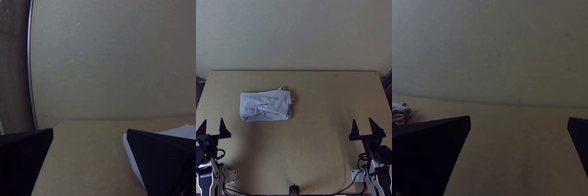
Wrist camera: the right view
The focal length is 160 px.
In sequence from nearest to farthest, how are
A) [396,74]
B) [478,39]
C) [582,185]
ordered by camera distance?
[582,185], [478,39], [396,74]

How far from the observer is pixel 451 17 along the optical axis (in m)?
0.555

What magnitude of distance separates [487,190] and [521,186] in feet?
0.175

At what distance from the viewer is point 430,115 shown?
483mm

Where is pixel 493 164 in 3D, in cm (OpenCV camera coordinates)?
(0.1, 12.5, 27.6)

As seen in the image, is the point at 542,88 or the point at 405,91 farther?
the point at 405,91

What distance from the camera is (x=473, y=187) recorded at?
22.3 cm

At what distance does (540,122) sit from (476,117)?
189 mm

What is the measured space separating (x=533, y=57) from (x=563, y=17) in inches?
7.25

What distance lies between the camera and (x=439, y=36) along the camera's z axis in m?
0.592

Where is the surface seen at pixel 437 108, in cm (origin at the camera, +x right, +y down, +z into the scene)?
(-19.0, 4.1, 53.6)

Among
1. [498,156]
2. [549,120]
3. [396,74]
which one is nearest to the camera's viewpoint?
[498,156]

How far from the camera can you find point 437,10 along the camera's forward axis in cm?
56.4

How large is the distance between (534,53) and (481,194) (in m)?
0.462

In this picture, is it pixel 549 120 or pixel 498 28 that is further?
pixel 498 28

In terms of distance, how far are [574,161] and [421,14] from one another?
0.770 m

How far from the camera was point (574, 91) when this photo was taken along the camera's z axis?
507 mm

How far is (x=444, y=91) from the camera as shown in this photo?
0.652 meters

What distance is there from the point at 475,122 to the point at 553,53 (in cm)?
34.6

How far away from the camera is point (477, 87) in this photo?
0.603 m

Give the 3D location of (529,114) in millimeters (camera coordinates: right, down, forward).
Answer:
(126, 53, 488)

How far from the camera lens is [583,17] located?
422mm
